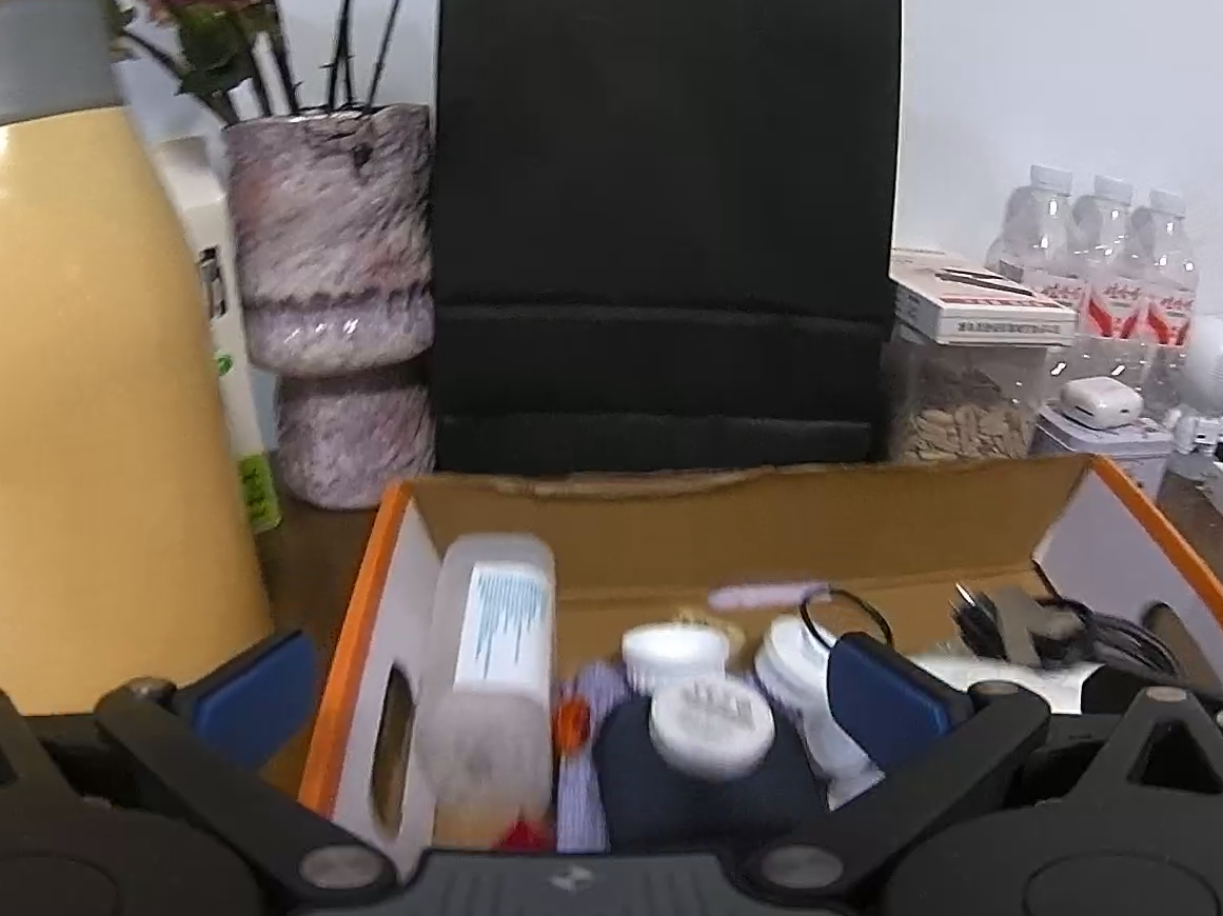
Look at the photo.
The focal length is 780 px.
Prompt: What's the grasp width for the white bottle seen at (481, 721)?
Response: 3.9 centimetres

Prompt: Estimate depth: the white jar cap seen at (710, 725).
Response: 23.6 centimetres

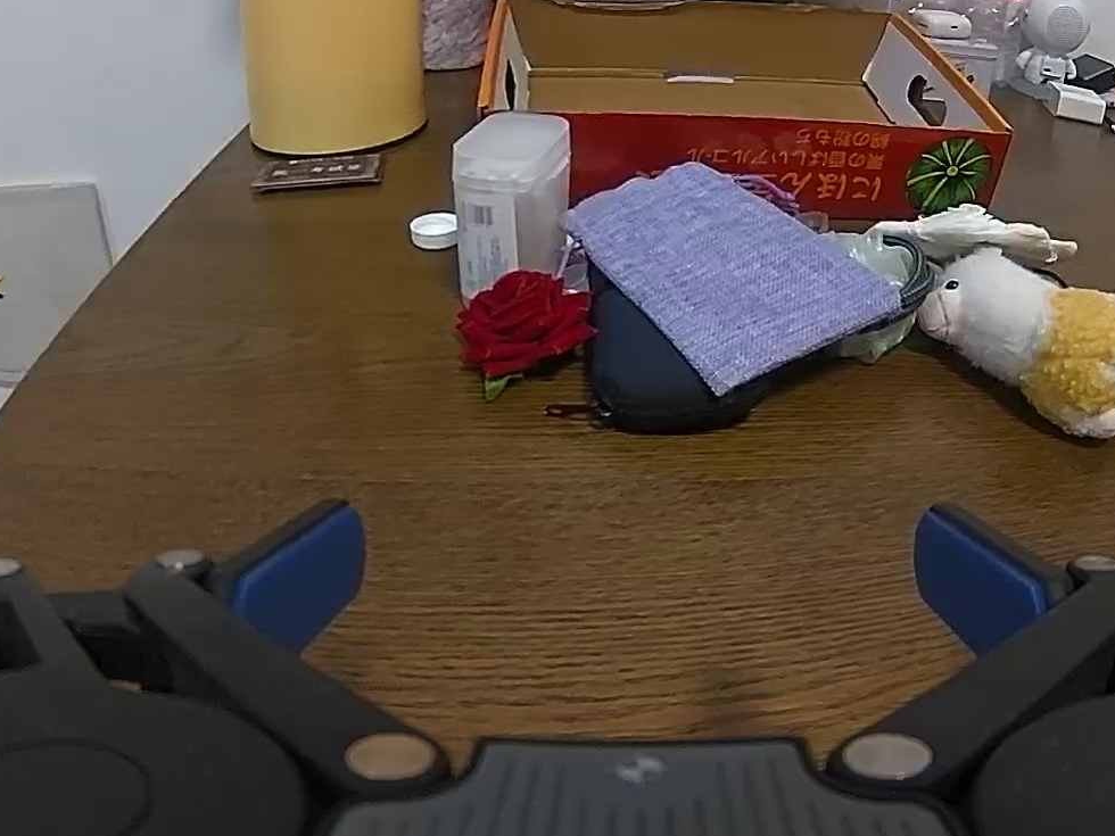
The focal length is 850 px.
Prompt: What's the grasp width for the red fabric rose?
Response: 5.7 centimetres

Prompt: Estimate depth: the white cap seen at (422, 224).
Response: 46.4 centimetres

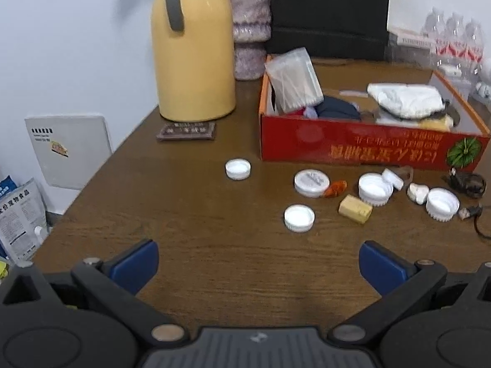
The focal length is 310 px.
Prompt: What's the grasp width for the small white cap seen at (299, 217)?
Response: 3.0 centimetres

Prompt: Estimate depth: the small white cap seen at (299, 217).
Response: 30.3 centimetres

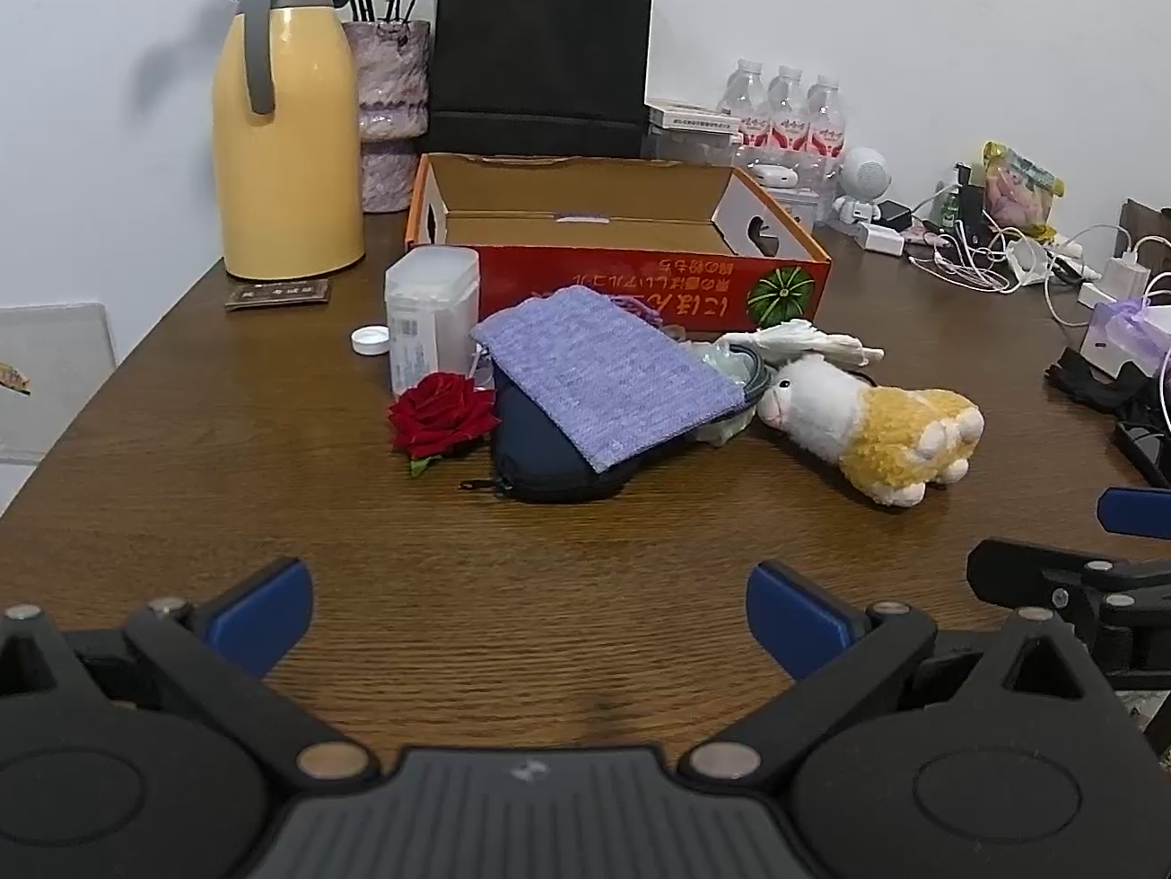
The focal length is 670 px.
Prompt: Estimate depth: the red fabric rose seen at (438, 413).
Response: 33.9 centimetres

